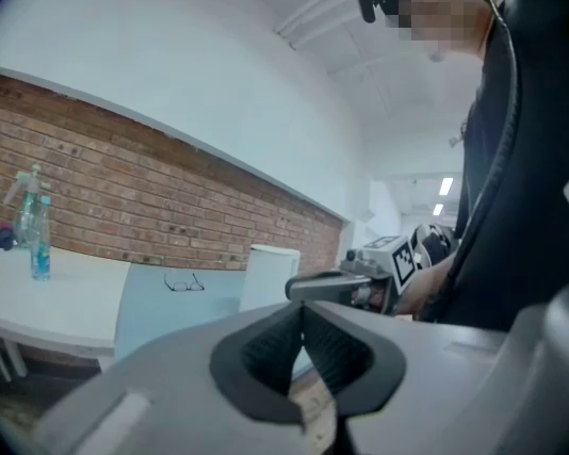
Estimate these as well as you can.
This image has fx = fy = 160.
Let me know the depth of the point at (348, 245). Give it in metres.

Approximately 2.070 metres.

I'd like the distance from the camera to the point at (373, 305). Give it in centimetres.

Around 19.0 centimetres.

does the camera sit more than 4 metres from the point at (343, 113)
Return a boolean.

false

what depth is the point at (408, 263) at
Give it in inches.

Maybe 7.5 inches.

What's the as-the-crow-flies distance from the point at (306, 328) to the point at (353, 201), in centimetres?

They're about 214.4 centimetres apart.

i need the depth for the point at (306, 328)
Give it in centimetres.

10.0 centimetres or so.

